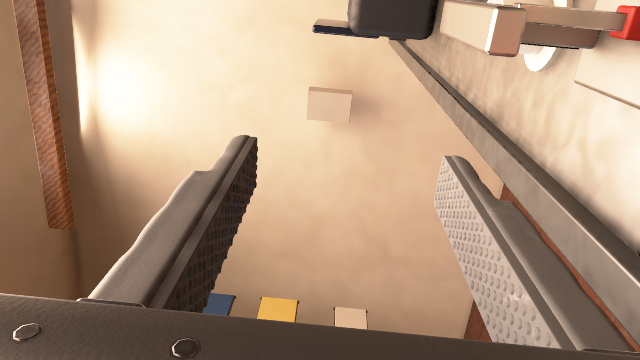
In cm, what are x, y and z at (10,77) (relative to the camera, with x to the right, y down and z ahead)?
(-198.5, -65.7, 297.5)

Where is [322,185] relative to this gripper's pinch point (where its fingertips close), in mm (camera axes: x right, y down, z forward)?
(7, 47, 3441)

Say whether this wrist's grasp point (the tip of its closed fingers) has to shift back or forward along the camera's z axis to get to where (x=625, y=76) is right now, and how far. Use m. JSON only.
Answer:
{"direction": "forward", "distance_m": 0.219}

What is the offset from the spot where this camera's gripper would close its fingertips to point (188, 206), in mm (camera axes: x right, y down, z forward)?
(-51, 12, -72)

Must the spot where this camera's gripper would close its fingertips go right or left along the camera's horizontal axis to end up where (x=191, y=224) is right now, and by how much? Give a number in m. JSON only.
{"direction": "left", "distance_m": 0.047}

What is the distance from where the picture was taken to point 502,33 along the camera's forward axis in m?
0.337

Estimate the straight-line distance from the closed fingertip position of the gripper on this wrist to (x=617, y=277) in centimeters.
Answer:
34.9

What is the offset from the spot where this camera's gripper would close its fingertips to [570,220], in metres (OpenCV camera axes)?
(0.264, 0.049, 0.303)

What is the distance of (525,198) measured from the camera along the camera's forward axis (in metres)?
0.628

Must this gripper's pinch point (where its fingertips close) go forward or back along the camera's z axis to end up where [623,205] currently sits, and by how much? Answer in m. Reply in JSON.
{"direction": "forward", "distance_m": 0.262}

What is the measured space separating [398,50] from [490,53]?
5.762 feet

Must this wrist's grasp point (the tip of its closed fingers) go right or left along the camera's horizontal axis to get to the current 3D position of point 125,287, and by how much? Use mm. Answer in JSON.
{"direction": "left", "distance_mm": 54}

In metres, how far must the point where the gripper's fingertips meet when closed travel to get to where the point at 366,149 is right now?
3.336

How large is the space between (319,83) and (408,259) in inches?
64.52

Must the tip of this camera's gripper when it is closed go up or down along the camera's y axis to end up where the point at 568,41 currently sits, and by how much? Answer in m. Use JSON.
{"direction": "up", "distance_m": 0.138}

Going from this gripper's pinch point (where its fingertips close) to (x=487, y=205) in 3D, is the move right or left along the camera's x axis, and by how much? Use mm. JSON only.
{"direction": "right", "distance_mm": 44}

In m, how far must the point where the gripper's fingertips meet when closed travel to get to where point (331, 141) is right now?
3.312

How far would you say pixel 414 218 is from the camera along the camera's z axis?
3.727 m

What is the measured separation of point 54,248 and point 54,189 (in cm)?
92.1

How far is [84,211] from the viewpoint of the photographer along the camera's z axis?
3.829 meters
